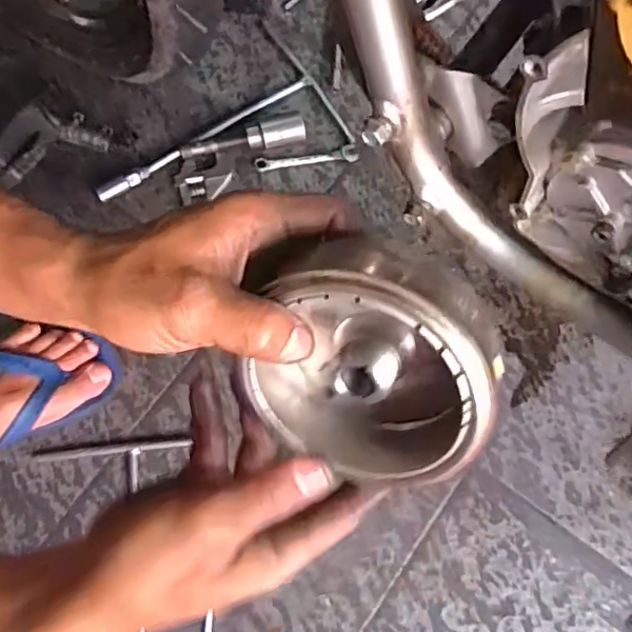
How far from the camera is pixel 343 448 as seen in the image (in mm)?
309

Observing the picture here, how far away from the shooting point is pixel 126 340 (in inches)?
9.71

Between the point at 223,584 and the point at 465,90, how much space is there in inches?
10.14

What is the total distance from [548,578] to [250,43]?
0.67 m

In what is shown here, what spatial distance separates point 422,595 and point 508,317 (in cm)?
29.3

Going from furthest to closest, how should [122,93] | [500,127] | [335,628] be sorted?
[122,93]
[335,628]
[500,127]

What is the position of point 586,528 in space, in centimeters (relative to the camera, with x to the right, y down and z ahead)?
(26.5, 20.8, 58.4)

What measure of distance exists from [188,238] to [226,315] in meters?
0.04

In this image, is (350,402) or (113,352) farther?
(113,352)

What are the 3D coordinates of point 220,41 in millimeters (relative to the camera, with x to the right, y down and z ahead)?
(-115, -331, 718)

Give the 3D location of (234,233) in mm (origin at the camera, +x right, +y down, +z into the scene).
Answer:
(-35, -36, 256)

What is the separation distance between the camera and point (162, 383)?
62.1cm

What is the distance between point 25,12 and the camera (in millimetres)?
679

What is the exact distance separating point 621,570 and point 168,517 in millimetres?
508

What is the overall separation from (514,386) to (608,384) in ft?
0.32

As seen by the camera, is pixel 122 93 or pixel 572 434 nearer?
pixel 572 434

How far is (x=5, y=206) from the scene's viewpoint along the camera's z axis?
28.2 centimetres

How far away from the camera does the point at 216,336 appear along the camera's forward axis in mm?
236

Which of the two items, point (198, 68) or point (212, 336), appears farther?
point (198, 68)

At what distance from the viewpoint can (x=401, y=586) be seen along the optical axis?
0.57 meters

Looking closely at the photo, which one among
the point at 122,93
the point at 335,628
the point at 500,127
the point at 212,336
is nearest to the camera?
the point at 212,336

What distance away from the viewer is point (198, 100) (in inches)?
27.39

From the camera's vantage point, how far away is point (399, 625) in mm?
559
